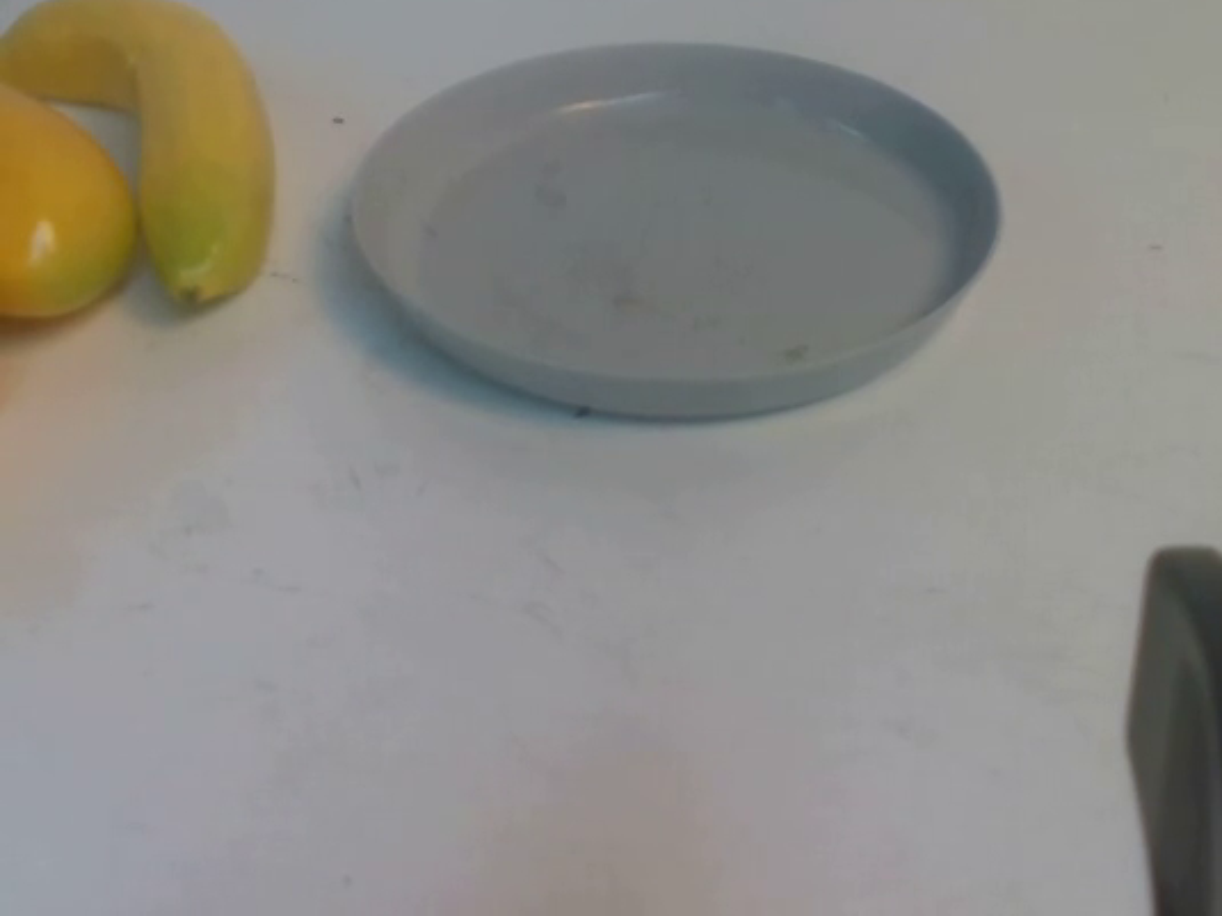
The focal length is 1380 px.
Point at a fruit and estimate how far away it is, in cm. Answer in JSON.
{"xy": [46, 213], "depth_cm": 35.9}
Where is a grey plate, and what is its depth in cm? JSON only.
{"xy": [686, 382], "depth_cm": 34.9}
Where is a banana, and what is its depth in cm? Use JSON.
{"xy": [199, 117], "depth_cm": 40.2}
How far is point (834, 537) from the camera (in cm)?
33.1
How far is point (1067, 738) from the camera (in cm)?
28.9
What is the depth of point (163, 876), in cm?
25.8
